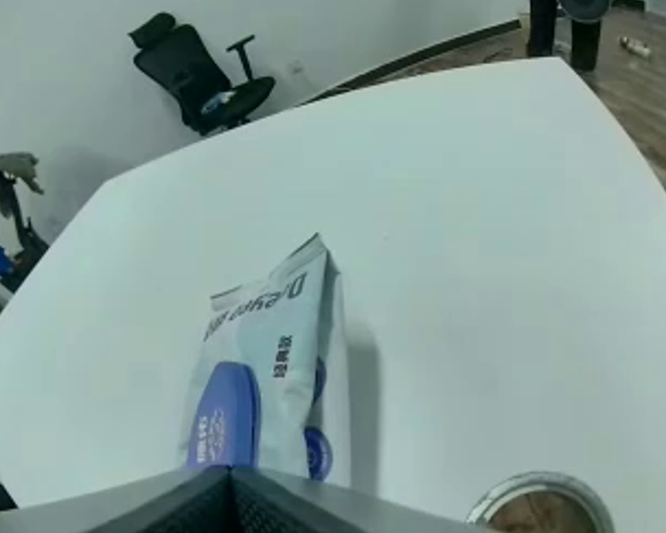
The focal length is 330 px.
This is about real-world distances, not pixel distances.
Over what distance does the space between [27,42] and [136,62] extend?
89.7 centimetres

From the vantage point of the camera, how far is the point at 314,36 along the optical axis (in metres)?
2.197

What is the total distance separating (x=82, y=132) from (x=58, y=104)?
0.936ft

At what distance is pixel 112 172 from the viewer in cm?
224.7

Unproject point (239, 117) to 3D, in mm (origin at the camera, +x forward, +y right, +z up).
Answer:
(1930, -534, 940)

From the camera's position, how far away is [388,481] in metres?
0.146

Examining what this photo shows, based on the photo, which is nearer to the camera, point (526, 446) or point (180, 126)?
point (526, 446)

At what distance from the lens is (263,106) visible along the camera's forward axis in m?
2.400

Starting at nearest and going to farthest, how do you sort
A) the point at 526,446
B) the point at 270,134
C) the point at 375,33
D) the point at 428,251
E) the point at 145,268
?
1. the point at 526,446
2. the point at 428,251
3. the point at 145,268
4. the point at 270,134
5. the point at 375,33

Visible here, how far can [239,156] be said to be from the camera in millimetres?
455

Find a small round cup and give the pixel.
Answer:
(544, 527)

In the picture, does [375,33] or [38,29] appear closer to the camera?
[38,29]

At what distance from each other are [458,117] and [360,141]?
107 mm

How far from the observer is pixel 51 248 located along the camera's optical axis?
1.736 feet

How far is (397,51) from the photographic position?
2.453m

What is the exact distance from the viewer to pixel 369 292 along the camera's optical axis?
0.753 ft

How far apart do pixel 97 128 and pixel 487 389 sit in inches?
110.50

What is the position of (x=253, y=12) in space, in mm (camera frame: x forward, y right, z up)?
(1956, -433, 1749)
